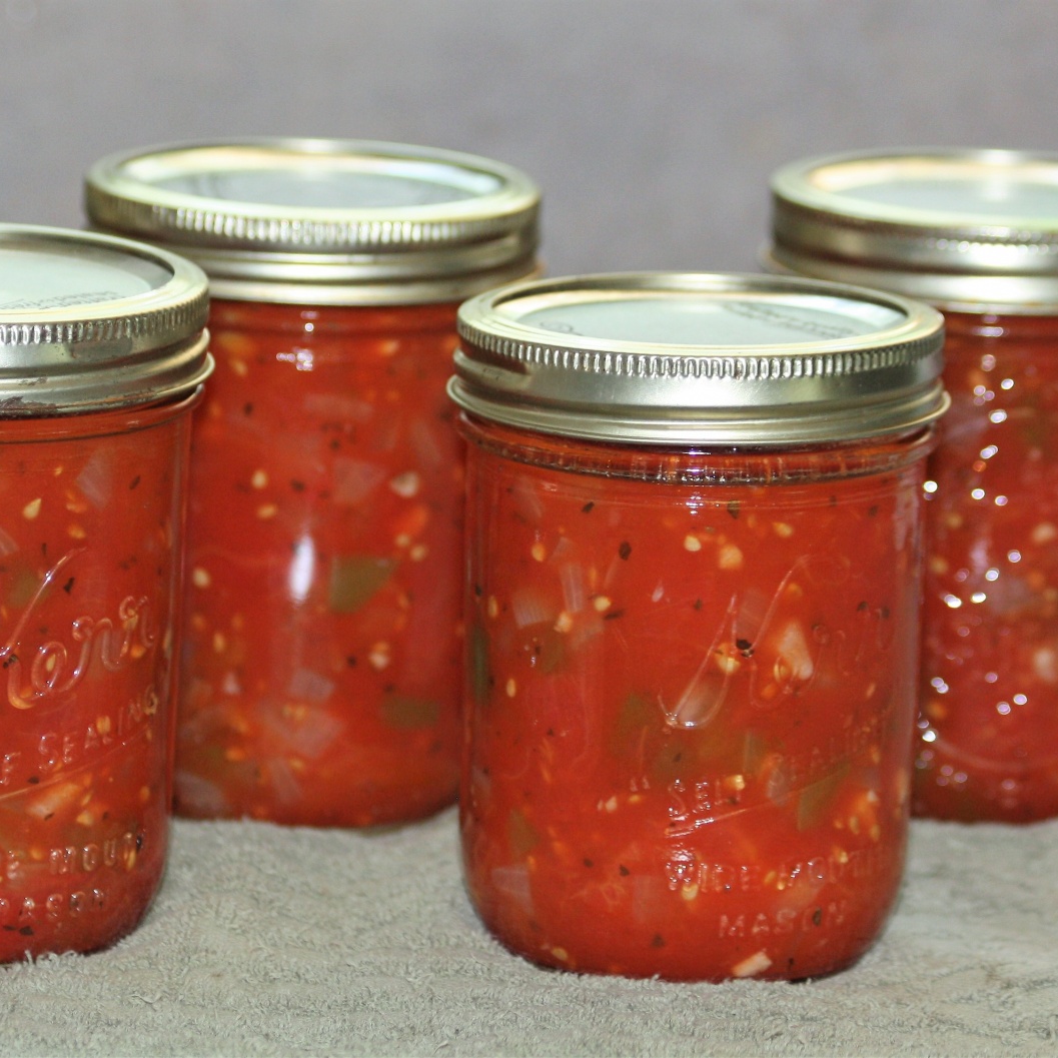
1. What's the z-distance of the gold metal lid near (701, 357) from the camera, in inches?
Maybe 24.4 in.
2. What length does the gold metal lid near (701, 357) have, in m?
Maybe 0.088 m.
